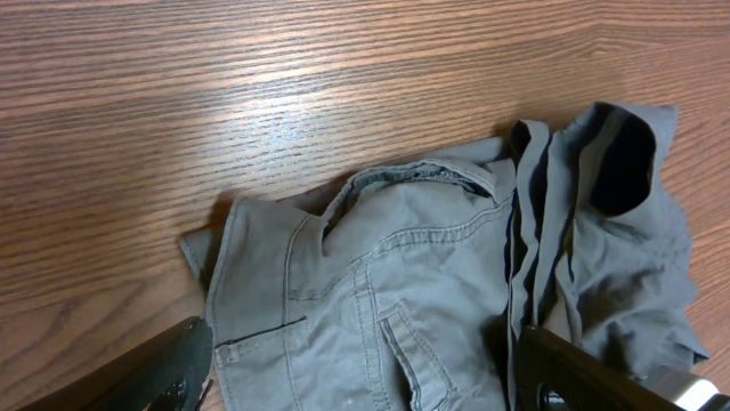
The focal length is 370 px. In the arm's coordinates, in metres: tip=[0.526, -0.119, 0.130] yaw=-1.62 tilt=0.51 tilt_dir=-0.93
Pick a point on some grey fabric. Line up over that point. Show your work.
Grey fabric: at (386, 275)
Going straight down, the gripper lands at: (286, 247)
Gap right in the picture ≈ 0.061 m
Gap up in the picture ≈ -0.025 m
Picture right, in the arm's axes = (cos(yaw), sin(yaw)) = (cos(-1.62), sin(-1.62)) = (-0.049, -0.999)
Picture up, in the arm's axes = (-sin(yaw), cos(yaw)) = (0.999, -0.049)
Move = gap right * picture right + gap up * picture up = 0.061 * (-0.049, -0.999) + (-0.025) * (0.999, -0.049) = (-0.028, -0.060) m
New position = tip + move = (0.526, -0.119) + (-0.028, -0.060) = (0.498, -0.179) m
Length of the move = sqrt((-0.028)^2 + (-0.060)^2) = 0.066 m
Lined up before the move (within 0.02 m)? 0.066 >= 0.02, so no
